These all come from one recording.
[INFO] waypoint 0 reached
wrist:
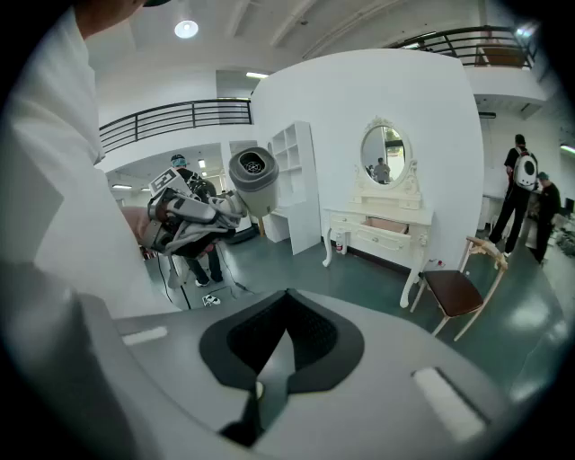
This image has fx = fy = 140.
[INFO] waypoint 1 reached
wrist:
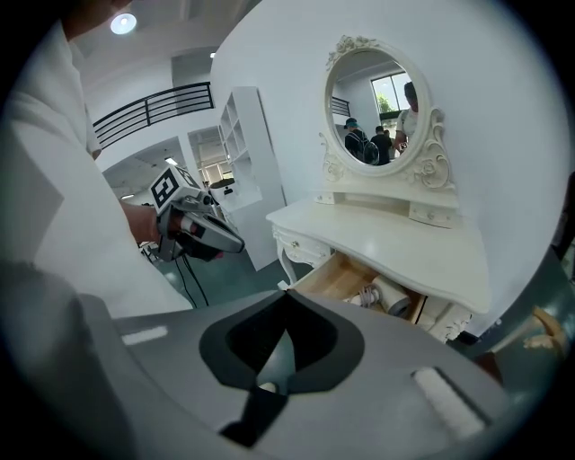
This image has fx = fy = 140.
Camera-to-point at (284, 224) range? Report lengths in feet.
2.2

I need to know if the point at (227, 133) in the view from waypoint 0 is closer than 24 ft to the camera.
Yes

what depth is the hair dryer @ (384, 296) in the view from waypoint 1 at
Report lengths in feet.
1.0

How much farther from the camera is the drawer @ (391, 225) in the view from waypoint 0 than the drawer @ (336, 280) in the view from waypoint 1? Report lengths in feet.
1.3

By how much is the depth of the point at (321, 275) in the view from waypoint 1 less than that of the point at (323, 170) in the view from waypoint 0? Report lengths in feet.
4.6

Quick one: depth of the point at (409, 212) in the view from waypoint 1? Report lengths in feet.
1.4

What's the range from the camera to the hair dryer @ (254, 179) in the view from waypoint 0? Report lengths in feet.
0.5

